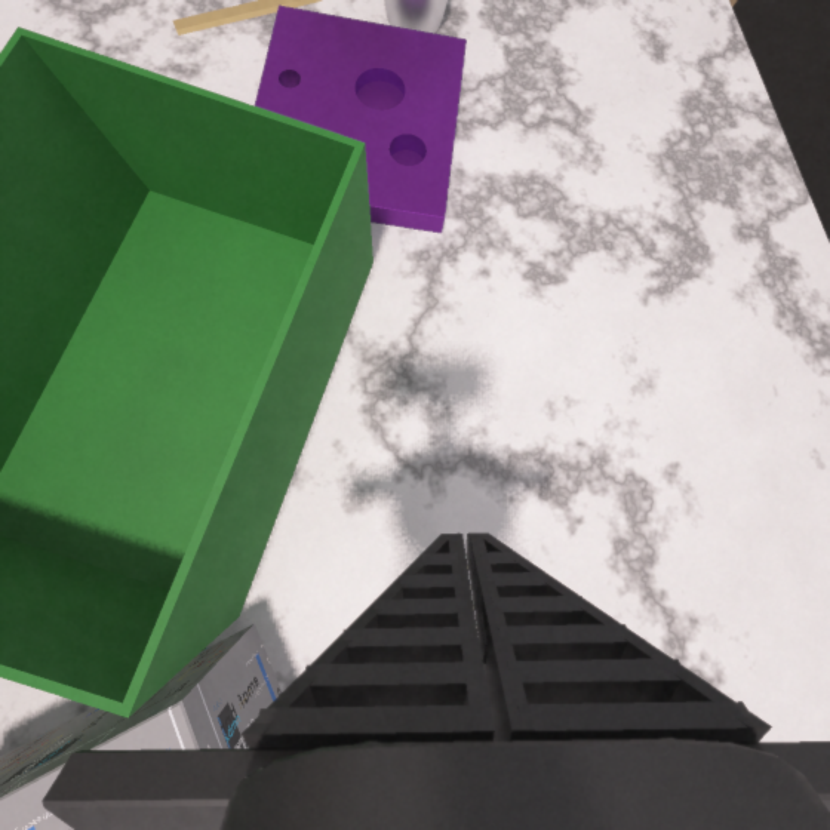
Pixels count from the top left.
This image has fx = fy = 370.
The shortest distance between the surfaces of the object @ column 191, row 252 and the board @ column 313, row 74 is 1.3 cm.
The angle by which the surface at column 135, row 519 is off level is 0°.
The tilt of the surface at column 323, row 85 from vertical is 90°.
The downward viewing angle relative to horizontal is 79°.
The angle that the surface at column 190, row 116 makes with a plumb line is 0°.
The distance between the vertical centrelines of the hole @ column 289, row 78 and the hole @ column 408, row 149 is 10.3 cm.
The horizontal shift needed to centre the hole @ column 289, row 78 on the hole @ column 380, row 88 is 6.7 cm.
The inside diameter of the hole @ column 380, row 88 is 3.8 cm.
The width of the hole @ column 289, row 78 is 1.6 cm.
